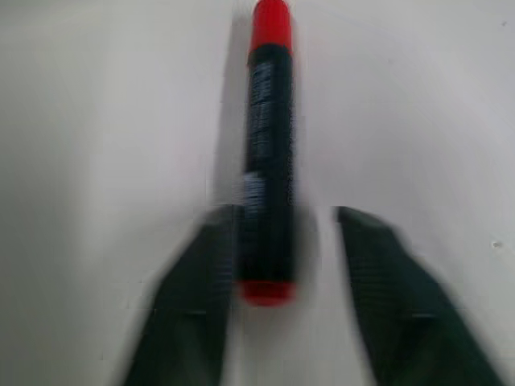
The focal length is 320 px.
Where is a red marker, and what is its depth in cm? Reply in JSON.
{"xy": [265, 233], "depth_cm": 9.4}
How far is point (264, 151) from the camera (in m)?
0.103
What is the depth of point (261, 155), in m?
0.103
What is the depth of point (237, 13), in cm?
15.0
